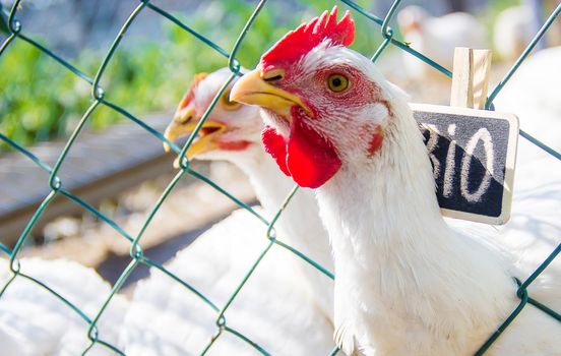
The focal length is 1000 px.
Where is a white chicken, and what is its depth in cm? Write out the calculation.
Pixel: (259, 170)
Opposite edges: (192, 86), (330, 308)
Size in pixels = √((330 − 192)² + (308 − 86)²) = 261 px
Physical size ≈ 16.6 cm
Depth = focal length × physical size / size in pixels = 1000 × 16.6 / 261 = 63.6 cm
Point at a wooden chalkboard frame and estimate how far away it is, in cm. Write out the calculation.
Pixel: (507, 160)
Opposite edges: (468, 108), (504, 223)
Size in pixels = √((504 − 468)² + (223 − 108)²) = 121 px
Physical size ≈ 4.8 cm
Depth = focal length × physical size / size in pixels = 1000 × 4.8 / 121 = 39.7 cm
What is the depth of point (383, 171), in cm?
41.4
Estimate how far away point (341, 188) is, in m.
0.423
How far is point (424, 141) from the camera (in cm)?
42.3
